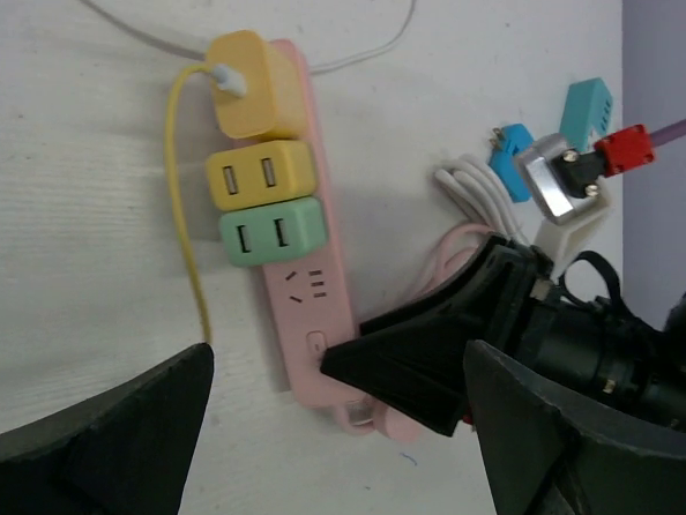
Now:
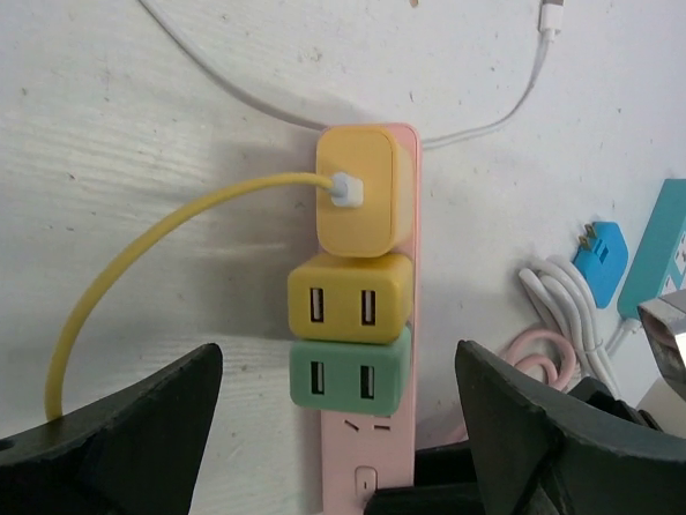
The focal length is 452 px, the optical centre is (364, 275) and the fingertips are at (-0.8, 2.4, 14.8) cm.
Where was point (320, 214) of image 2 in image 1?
[218, 109]
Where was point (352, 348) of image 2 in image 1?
[264, 209]
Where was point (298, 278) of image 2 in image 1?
[212, 162]
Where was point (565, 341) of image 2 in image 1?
[490, 229]
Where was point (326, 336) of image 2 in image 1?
[243, 205]
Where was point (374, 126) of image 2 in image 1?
[246, 30]
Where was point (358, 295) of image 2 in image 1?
[259, 164]
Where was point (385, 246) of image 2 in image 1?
[270, 121]
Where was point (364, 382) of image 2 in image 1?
[279, 234]
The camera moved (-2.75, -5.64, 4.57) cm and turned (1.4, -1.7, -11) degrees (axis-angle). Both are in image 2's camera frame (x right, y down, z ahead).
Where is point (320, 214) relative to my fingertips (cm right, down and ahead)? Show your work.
Same point in image 1: (218, 109)
Lens distortion: small
Corrected for the turn = (218, 109) rotated by (-1.4, 1.7, 11) degrees = (266, 100)
Shift in y = 100 − 214 = -114 px
Pixels from centre = 100 − 275 = -175 px
Depth = (focal length × move down − pixels from centre × move ahead) / shift = (452 × (-5.64) − (-175) × 4.57) / (-114) = (-2549.28 − (-799.75)) / (-114) = -1749.53 / (-114) = 15.3 cm
Right of the camera = (x − centre x) × depth / focal length = (320 − 364) × 15.3 / 452 = -1.5 cm
Down from the camera = (y − centre y) × depth / focal length = (214 − 275) × 15.3 / 452 = -2.1 cm
From the fingertips = (right, down, depth) − fingertips = (-1.5, -2.1, 15.3) − (-0.8, 2.4, 14.8) = (-0.7, -4.5, 0.5) cm
Between the fingers? no
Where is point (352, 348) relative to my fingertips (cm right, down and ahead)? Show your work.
Same point in image 1: (264, 209)
Lens distortion: small
Corrected for the turn = (264, 209) rotated by (-1.4, 1.7, 11) degrees = (291, 204)
Shift in y = 204 − 348 = -144 px
Pixels from centre = 204 − 275 = -71 px
Depth = (focal length × move down − pixels from centre × move ahead) / shift = (452 × (-5.64) − (-71) × 4.57) / (-144) = (-2549.28 − (-324.47)) / (-144) = -2224.81 / (-144) = 15.5 cm
Right of the camera = (x − centre x) × depth / focal length = (352 − 364) × 15.5 / 452 = -0.4 cm
Down from the camera = (y − centre y) × depth / focal length = (348 − 275) × 15.5 / 452 = 2.5 cm
From the fingertips = (right, down, depth) − fingertips = (-0.4, 2.5, 15.5) − (-0.8, 2.4, 14.8) = (0.4, 0.1, 0.7) cm
Between the fingers? yes
